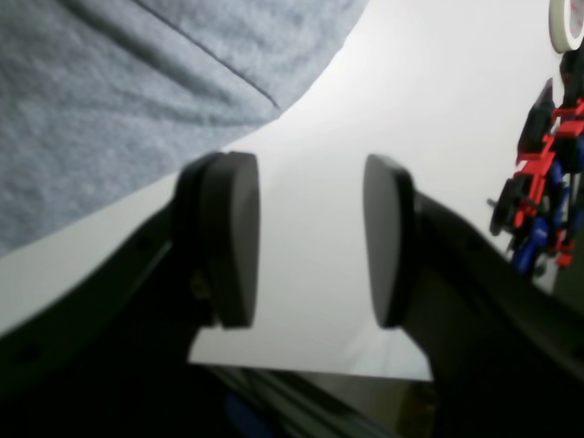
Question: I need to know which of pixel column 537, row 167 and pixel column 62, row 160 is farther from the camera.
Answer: pixel column 537, row 167

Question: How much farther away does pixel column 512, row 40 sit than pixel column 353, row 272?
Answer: 15.3 cm

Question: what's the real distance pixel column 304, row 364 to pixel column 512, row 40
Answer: 48.3 cm

